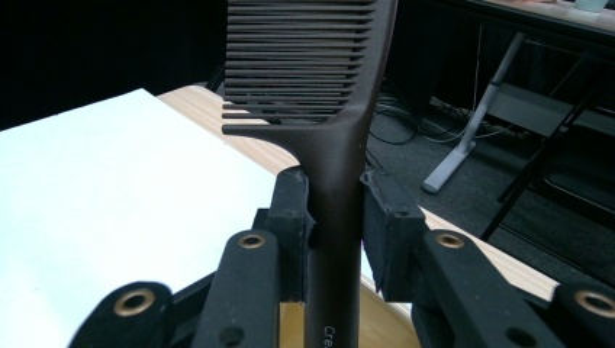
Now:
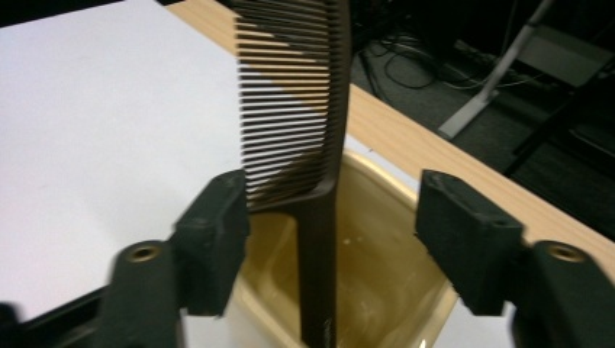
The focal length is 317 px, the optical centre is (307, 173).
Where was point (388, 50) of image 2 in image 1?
hidden
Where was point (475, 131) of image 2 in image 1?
[458, 181]
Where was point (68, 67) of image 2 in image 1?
[66, 162]
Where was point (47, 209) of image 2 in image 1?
[36, 313]
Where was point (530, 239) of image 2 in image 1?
hidden
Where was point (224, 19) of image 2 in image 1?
[214, 105]
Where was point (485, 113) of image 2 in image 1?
[466, 164]
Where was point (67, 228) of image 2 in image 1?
[56, 333]
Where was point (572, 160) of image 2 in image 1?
[555, 203]
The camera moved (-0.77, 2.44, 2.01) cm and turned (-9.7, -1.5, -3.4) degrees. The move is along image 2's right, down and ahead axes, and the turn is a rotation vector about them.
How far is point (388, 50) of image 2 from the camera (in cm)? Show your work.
Same point in image 1: hidden, so can't triangulate
Depth ≈ 167.7 cm
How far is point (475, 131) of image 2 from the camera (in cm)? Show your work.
Same point in image 1: (458, 181)
Lens distortion: small
Corrected for the turn = (458, 181) rotated by (9.7, 1.5, 3.4) degrees = (470, 136)
Parallax in x = 470 - 475 = -5 px, too small to triangulate
Depth ≈ 132.4 cm
